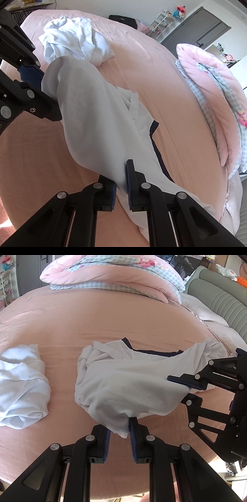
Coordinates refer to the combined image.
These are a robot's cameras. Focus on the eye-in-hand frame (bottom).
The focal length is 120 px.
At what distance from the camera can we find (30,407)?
11.5 centimetres

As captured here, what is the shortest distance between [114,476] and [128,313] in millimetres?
460

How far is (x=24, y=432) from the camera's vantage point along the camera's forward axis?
0.12 meters

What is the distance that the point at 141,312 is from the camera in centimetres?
42.0

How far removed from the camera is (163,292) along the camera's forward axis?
56.0cm

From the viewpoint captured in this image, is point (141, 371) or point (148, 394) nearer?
point (148, 394)

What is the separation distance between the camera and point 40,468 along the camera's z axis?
3.8 centimetres

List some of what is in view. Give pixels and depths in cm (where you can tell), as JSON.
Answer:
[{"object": "grey padded headboard", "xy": [231, 304]}, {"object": "pink bed sheet", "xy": [102, 320], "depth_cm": 32.9}]

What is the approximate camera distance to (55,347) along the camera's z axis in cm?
23.2

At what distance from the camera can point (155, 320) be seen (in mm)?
389

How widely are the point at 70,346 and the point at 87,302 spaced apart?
1.025 ft

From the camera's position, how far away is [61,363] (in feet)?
0.68

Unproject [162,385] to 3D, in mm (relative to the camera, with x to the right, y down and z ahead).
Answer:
(41, 7, 116)

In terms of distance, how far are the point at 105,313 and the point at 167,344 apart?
0.23 meters

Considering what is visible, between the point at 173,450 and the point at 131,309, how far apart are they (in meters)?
0.48

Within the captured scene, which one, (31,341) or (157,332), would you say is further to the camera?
(157,332)

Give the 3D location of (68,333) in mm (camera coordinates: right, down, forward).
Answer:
(-143, -119, 267)

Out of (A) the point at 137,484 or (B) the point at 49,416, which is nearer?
(A) the point at 137,484
